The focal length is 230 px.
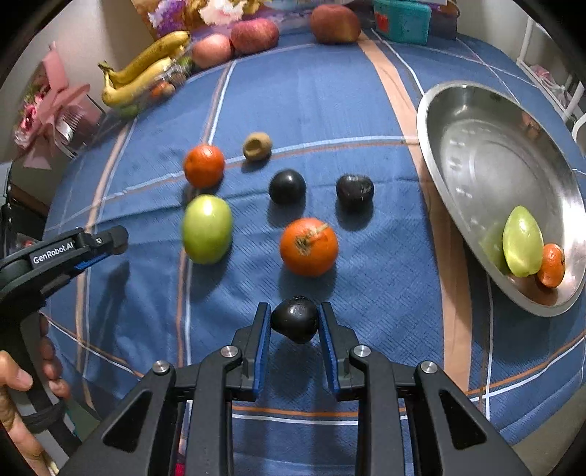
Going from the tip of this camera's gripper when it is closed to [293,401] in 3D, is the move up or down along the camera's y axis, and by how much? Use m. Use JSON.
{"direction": "down", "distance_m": 0.065}

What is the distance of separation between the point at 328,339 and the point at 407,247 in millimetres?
90

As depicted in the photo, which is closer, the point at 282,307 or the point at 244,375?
the point at 244,375

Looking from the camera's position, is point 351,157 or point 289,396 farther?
point 351,157

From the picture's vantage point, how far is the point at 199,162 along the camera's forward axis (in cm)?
16.4

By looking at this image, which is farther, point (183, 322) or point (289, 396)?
point (183, 322)

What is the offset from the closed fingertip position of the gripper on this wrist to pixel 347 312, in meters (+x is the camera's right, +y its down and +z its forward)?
(0.034, 0.003, 0.008)

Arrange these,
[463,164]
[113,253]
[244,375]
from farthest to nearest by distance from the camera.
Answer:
[113,253] > [463,164] > [244,375]

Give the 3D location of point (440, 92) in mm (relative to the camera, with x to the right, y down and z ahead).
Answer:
(133, -143, 130)

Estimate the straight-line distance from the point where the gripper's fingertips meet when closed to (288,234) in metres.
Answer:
0.047

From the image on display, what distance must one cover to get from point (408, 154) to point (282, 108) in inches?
5.13

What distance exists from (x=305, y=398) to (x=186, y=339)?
101mm

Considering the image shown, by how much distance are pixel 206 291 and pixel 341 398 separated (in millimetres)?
130

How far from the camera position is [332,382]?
6.9 centimetres

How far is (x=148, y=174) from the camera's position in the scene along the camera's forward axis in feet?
0.724

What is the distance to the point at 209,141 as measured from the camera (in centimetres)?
20.7

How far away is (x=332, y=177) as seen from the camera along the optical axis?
0.164m

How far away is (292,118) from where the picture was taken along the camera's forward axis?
7.39 inches

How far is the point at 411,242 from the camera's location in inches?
5.45

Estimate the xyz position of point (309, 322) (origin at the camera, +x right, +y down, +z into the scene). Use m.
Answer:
(0.009, 0.036, 0.110)

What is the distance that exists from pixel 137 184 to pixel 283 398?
0.278m

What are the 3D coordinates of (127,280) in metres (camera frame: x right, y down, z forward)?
(-0.172, 0.030, 0.188)

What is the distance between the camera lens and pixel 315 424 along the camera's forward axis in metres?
0.120

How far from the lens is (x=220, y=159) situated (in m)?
0.173

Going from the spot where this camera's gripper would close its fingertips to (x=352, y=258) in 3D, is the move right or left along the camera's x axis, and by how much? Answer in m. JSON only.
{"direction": "right", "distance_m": 0.039}

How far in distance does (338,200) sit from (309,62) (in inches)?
8.25

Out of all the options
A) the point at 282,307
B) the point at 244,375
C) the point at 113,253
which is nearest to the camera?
the point at 244,375
